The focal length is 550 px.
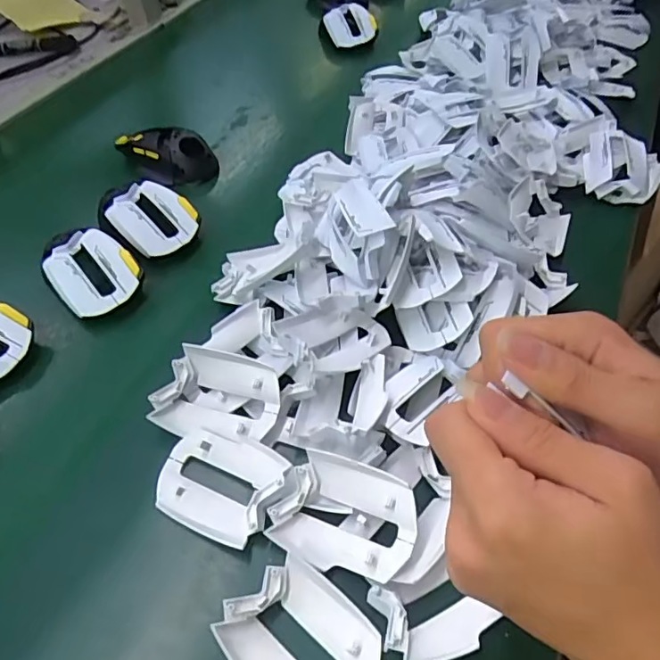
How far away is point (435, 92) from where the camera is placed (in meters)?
0.58

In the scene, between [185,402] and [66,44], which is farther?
[66,44]

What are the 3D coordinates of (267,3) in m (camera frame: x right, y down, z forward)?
(-0.103, -0.535, 0.893)

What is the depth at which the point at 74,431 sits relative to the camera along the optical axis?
0.39 meters

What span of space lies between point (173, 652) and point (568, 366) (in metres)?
0.24

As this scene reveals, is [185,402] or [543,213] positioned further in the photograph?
[543,213]

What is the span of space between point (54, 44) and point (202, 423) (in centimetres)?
67.5

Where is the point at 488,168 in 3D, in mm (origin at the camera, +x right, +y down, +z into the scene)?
(145, -149, 501)

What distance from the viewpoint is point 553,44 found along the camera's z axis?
0.62 metres

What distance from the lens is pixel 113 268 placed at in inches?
17.47

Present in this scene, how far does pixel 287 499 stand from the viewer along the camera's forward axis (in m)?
0.32

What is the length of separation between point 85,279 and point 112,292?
2.6cm

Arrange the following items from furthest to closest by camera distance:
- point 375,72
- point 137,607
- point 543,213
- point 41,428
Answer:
point 375,72 > point 543,213 > point 41,428 > point 137,607

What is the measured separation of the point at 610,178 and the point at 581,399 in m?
0.37

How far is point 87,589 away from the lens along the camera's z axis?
0.32m

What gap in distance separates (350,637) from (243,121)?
55.0 centimetres

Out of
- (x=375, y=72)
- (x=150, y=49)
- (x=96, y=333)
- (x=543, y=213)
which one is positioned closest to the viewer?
(x=96, y=333)

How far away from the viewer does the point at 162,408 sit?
35.5cm

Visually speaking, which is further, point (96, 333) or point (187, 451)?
point (96, 333)

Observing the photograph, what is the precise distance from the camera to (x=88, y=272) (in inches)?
17.44

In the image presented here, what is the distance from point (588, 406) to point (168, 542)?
0.806ft

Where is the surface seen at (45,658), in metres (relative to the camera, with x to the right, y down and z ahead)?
(-0.153, 0.177, 0.293)

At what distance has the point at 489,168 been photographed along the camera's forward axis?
0.50 m
